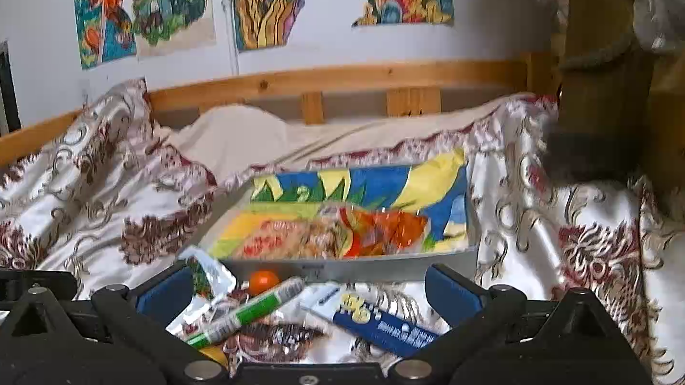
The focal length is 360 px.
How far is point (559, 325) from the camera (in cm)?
6.3
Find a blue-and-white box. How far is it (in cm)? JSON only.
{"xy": [377, 322], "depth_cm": 29.7}
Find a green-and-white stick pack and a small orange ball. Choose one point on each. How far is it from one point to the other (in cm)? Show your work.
Green-and-white stick pack: pixel (248, 315), depth ≈ 32.7 cm
Small orange ball: pixel (264, 280), depth ≈ 36.0 cm
Difference across the image ≈ 3.0 cm
Depth difference = 36.0 − 32.7 = 3.3 cm
Distance = √(difference across the image² + depth difference²) = √(3.0² + 3.3²) = 4.5 cm
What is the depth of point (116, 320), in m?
0.068
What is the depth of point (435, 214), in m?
0.439
